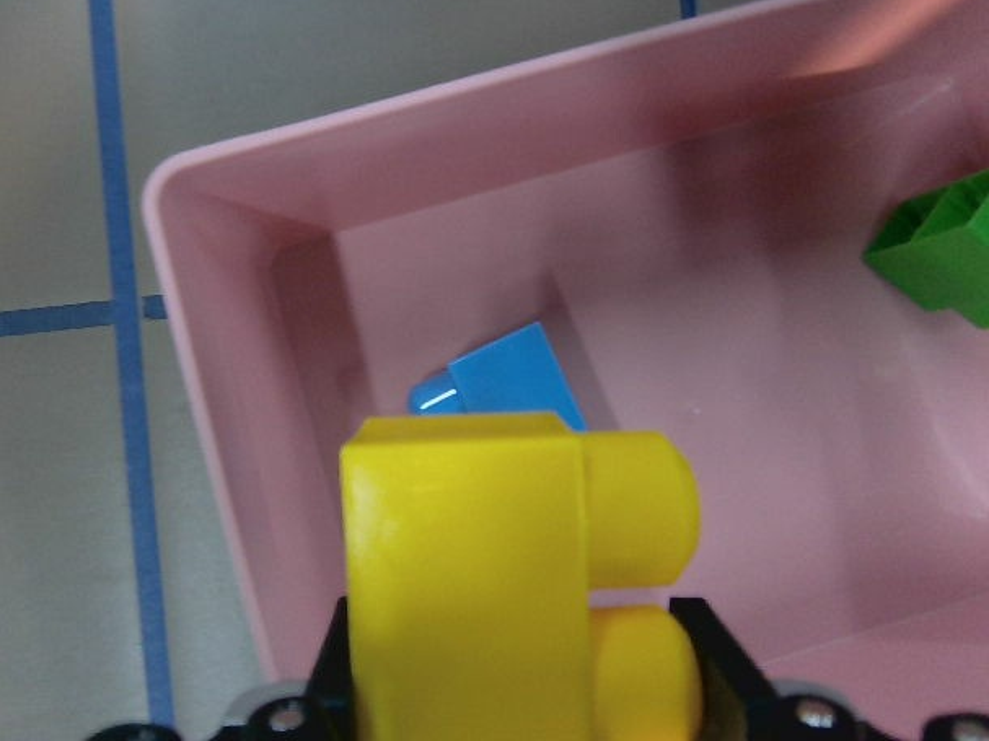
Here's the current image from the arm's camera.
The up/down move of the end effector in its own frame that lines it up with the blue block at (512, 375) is 3.6 cm up.
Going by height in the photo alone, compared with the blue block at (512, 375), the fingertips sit lower.
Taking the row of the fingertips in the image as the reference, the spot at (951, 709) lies below it.
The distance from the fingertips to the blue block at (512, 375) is 12.7 cm.
